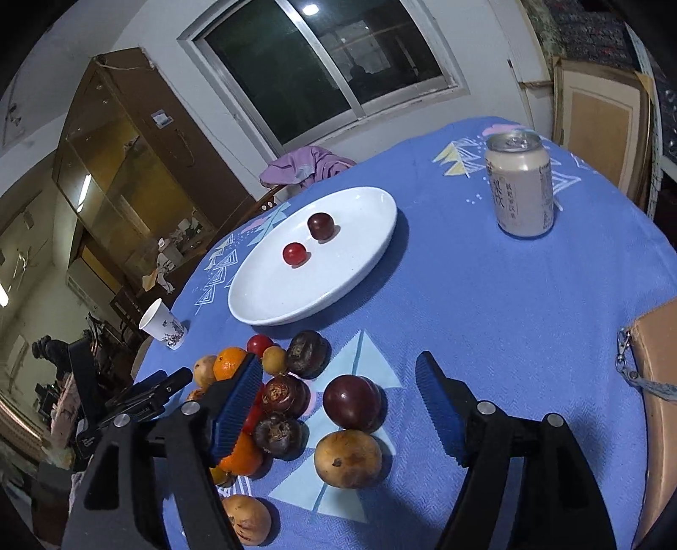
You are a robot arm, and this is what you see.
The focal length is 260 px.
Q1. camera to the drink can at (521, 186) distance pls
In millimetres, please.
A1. 165 mm

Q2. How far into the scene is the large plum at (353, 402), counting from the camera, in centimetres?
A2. 15.5 cm

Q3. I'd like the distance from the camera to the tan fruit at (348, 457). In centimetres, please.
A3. 13.0 cm

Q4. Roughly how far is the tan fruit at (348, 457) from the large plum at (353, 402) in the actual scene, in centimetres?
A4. 3.7 cm

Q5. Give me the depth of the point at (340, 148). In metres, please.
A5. 1.255 m

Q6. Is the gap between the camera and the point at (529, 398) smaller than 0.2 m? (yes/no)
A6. yes

